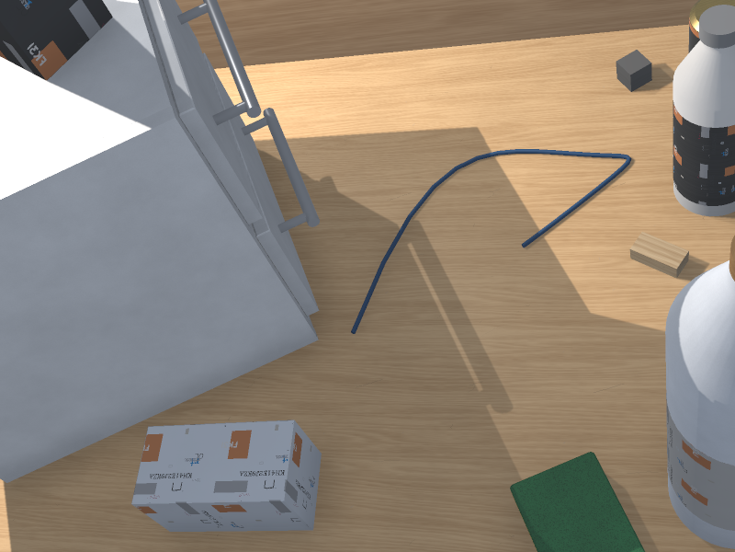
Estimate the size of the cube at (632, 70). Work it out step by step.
Physical size ≈ 3.3 cm
Edge pixels: (618, 79), (649, 61)
Size in the image = √((649 - 618)² + (79 - 61)²) = 36 px
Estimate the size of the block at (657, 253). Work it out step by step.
Physical size ≈ 4.5 cm
Edge pixels: (634, 243), (685, 265)
Size in the image = √((685 - 634)² + (265 - 243)²) = 56 px
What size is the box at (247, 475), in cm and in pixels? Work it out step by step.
Physical size ≈ 14.2 cm
Edge pixels: (137, 477), (318, 474)
Size in the image = √((318 - 137)² + (477 - 474)²) = 181 px
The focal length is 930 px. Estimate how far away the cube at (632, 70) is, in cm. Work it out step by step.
Distance = focal length · physical size / size in the image = 930 · 3.3 / 36 = 85.2 cm
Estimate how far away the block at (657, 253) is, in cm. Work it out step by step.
Distance = focal length · physical size / size in the image = 930 · 4.5 / 56 = 74.7 cm
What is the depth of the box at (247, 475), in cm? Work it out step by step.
Distance = focal length · physical size / size in the image = 930 · 14.2 / 181 = 73.0 cm
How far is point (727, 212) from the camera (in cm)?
78.8
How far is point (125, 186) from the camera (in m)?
0.624
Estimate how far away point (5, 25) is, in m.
0.611
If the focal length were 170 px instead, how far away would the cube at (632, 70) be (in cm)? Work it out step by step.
Distance = focal length · physical size / size in the image = 170 · 3.3 / 36 = 15.6 cm
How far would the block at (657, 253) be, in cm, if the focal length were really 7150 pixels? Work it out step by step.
Distance = focal length · physical size / size in the image = 7150 · 4.5 / 56 = 574.6 cm
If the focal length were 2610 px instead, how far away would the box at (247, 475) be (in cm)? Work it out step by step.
Distance = focal length · physical size / size in the image = 2610 · 14.2 / 181 = 204.8 cm
